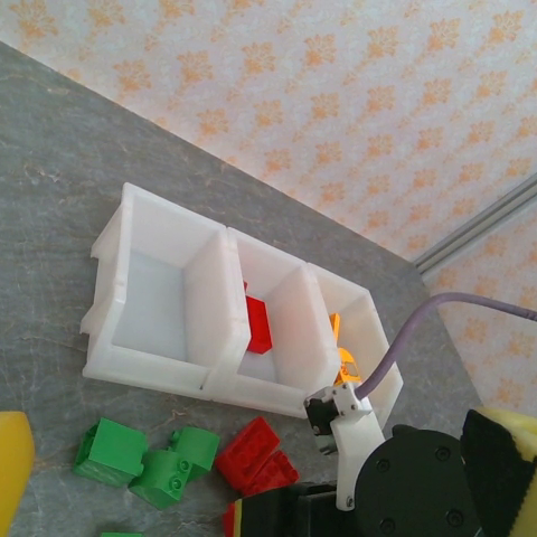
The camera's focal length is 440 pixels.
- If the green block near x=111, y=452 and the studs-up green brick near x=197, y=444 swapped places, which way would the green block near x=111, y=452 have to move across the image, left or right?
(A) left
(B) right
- B
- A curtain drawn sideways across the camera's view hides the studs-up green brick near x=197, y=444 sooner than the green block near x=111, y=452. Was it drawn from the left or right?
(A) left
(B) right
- B
